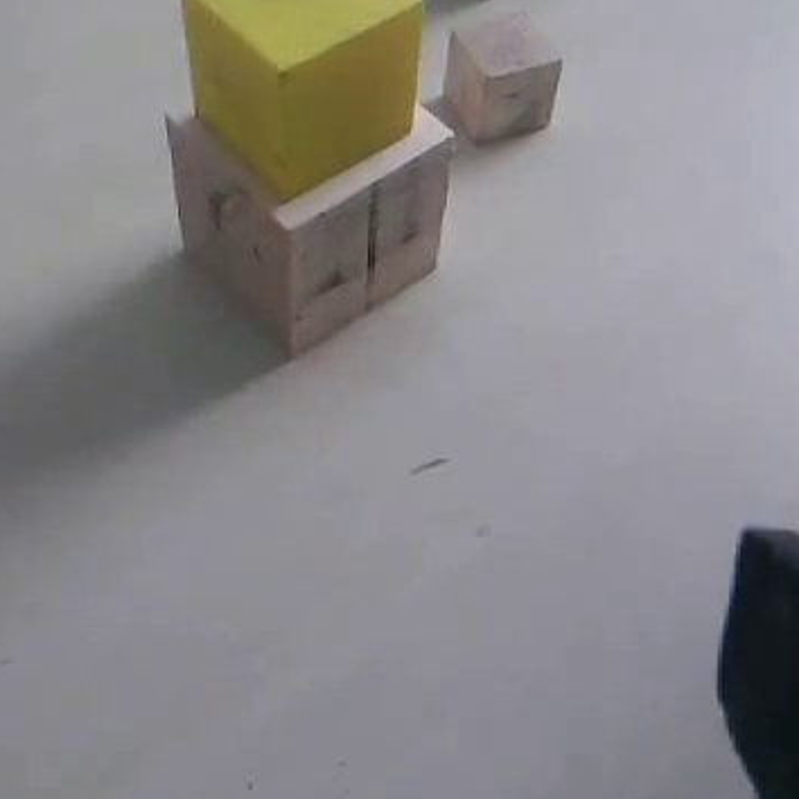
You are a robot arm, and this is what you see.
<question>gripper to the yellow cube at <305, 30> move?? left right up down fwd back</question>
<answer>left: 0.003 m / up: 0.029 m / forward: 0.268 m</answer>
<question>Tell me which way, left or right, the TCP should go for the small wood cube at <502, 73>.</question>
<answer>right</answer>
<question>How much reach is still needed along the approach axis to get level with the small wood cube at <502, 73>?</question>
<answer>0.401 m</answer>
